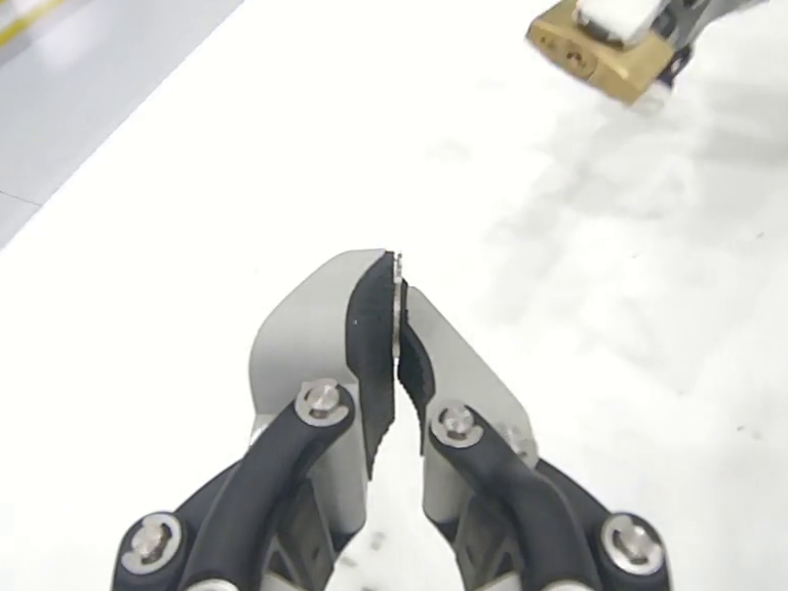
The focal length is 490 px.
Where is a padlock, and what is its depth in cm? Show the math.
Pixel: (601, 49)
Edges: (538, 14), (657, 78)
Size in pixels = √((657 - 538)² + (78 - 14)²) = 135 px
Actual size ≈ 4.6 cm
Distance = focal length · actual size / size in pixels = 490 · 4.6 / 135 = 16.7 cm
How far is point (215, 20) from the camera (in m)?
1.703
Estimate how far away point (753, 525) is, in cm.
24.2
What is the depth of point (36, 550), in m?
0.249
